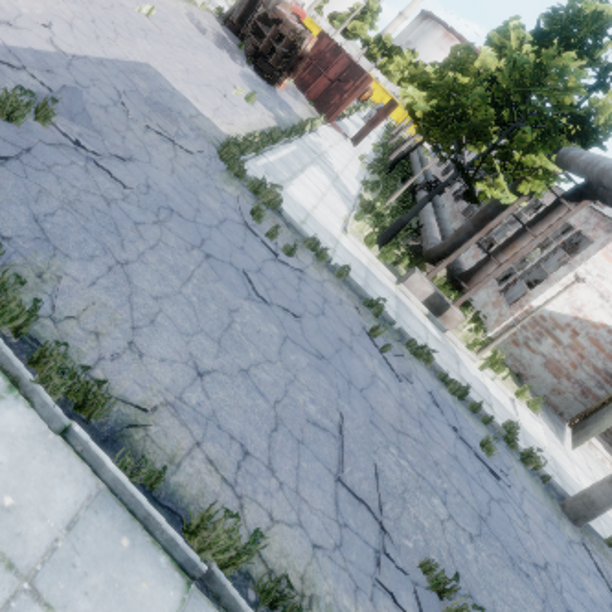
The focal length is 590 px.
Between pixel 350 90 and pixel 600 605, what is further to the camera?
pixel 350 90

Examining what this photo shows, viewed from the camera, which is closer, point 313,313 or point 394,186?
point 313,313

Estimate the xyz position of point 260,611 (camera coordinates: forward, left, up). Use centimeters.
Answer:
(518, 43, -237)

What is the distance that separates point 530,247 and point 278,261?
7.93 m

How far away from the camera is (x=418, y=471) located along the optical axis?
9.36 m

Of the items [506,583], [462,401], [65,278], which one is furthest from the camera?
[462,401]

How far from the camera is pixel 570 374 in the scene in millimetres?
19493

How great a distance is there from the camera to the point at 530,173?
14635 mm

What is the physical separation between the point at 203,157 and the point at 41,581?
917 cm

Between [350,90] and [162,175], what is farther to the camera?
[350,90]

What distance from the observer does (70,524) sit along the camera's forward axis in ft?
13.8

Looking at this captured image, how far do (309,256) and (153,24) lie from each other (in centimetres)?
989

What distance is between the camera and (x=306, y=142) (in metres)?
21.5

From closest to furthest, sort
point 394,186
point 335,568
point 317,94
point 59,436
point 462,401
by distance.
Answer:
point 59,436, point 335,568, point 462,401, point 394,186, point 317,94

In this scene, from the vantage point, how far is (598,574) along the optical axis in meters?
12.4

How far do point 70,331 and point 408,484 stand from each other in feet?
17.6

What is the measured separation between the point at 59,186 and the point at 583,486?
47.1 feet

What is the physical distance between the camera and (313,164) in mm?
19619

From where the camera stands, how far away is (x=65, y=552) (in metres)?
4.05

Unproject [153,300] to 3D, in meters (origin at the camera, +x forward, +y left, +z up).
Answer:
(6.79, 1.81, 0.09)

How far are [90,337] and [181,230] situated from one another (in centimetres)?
338

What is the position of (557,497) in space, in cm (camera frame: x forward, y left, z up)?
(1386, -492, -368)

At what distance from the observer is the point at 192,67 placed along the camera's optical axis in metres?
16.5
